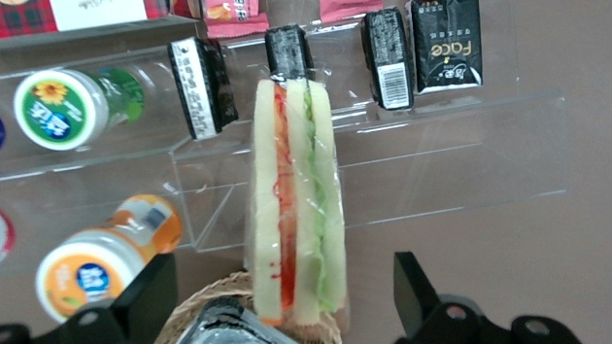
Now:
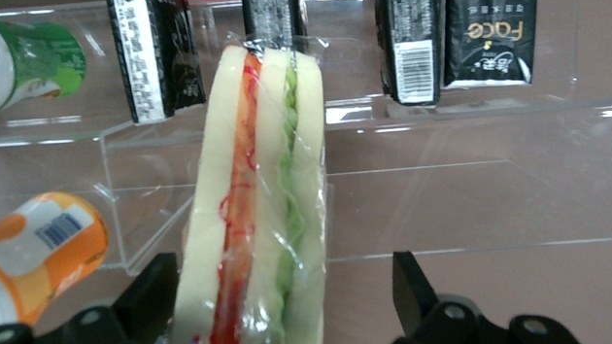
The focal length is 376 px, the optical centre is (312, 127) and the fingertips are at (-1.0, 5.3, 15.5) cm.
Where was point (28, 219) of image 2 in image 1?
[132, 212]
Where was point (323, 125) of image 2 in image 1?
[333, 130]
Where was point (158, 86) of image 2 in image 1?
[210, 111]
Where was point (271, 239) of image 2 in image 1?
[308, 205]
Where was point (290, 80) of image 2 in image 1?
[307, 101]
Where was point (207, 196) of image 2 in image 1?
[264, 183]
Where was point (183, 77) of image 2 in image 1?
[224, 102]
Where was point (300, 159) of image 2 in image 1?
[320, 154]
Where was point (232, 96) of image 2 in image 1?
[270, 116]
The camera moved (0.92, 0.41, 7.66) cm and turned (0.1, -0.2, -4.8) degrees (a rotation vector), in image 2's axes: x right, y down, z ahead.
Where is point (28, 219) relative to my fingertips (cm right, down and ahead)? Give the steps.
Same point in image 1: (132, 212)
Lens distortion: small
Corrected for the turn = (132, 212) rotated by (-0.1, 0.2, 4.8) degrees = (127, 197)
Parallax in x = 127 - 28 = 99 px
Pixels from centre = 127 - 312 = -185 px
Depth = (focal length * move right - pixels from centre * move ahead) / parallax = (376 * 0.92 - (-185) * 7.66) / 99 = (345.92 - (-1417.1)) / 99 = 1763.02 / 99 = 17.8 cm
Right of the camera ≈ -13.6 cm
Down from the camera ≈ 4.4 cm
Offset = (right, down, depth) - fingertips = (-13.6, 4.4, 17.8) - (-1.0, 5.3, 15.5) = (-12.6, -0.9, 2.3) cm
Would the fingertips close on that exact spot? no
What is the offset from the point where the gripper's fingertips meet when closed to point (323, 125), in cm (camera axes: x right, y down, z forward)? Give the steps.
Same point in image 1: (333, 130)
Lens distortion: small
Corrected for the turn = (333, 130) rotated by (-0.1, 0.2, 4.8) degrees = (334, 132)
Parallax in x = 334 - 323 = 11 px
Pixels from centre = 334 - 312 = 22 px
Depth = (focal length * move right - pixels from centre * move ahead) / parallax = (376 * 0.92 - 22 * 7.66) / 11 = (345.92 - 168.52) / 11 = 177.4 / 11 = 16.1 cm
Right of the camera = (x - centre x) * depth / focal length = (323 - 312) * 16.1 / 376 = 0.5 cm
Down from the camera = (y - centre y) * depth / focal length = (125 - 127) * 16.1 / 376 = -0.1 cm
Offset = (right, down, depth) - fingertips = (0.5, -0.1, 16.1) - (-1.0, 5.3, 15.5) = (1.5, -5.4, 0.6) cm
Would the fingertips close on that exact spot? no
